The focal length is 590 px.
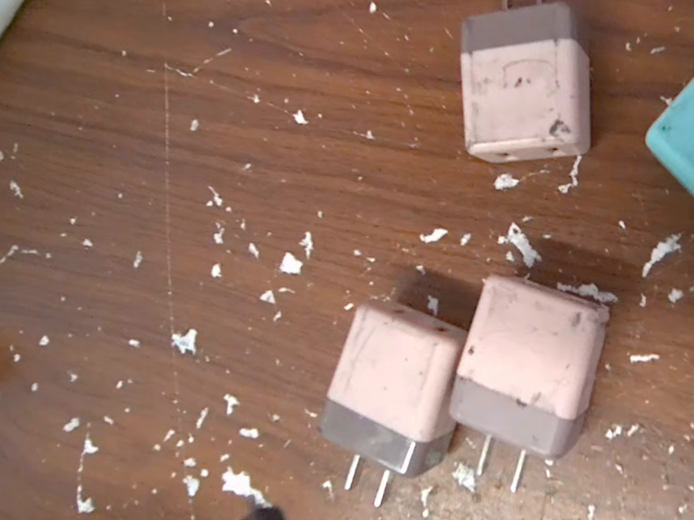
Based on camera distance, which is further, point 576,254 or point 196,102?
point 196,102

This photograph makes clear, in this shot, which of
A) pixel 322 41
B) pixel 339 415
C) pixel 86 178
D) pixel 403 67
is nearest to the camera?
pixel 339 415

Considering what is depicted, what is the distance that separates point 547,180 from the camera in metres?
0.20

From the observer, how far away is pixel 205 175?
0.29 metres

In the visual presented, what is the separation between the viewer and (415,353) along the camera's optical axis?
203mm

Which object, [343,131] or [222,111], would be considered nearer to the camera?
[343,131]

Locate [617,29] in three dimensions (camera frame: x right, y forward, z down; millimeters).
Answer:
(95, 191, -78)

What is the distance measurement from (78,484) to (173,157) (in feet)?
0.47

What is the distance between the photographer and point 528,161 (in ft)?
0.69

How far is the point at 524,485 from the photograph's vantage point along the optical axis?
8.17 inches

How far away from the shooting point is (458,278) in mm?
224

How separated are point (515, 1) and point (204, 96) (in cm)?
14.9

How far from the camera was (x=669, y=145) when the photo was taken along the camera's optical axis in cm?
15.7

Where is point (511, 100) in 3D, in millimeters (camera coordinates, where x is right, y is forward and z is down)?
(53, 186, -49)

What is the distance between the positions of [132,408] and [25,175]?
0.13 m

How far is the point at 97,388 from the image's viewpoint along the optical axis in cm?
32.3

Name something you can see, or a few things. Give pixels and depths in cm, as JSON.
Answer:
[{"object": "brown wooden desk", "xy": [140, 114], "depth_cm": 31.7}]

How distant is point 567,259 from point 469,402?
0.06 metres
